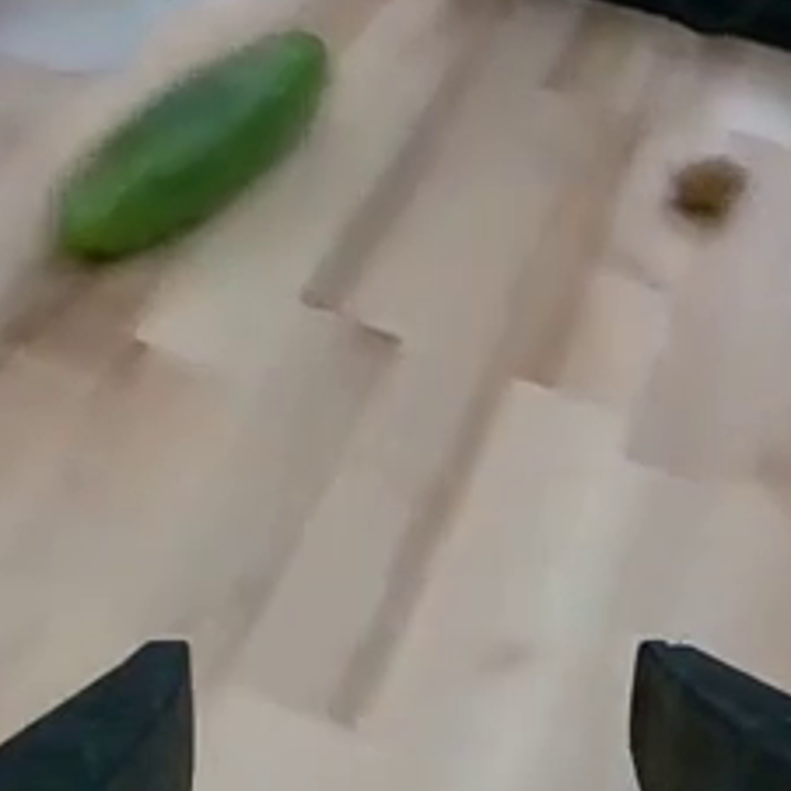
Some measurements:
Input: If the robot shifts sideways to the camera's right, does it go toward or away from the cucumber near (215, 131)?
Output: Away from
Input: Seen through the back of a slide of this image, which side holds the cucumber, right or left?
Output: Right
